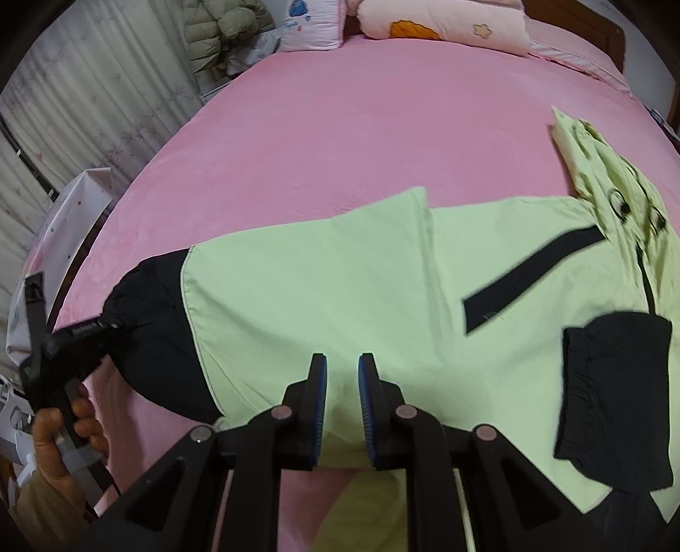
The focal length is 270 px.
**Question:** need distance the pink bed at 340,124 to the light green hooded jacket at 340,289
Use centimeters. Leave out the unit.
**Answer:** 28.3

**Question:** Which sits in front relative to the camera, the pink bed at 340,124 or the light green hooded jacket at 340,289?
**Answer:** light green hooded jacket

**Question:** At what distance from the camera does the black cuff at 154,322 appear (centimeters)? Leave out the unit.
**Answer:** 23.4

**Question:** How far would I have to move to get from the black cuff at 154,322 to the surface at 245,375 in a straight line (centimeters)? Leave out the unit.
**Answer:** 14.0

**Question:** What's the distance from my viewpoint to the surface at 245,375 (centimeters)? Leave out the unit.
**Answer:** 18.5

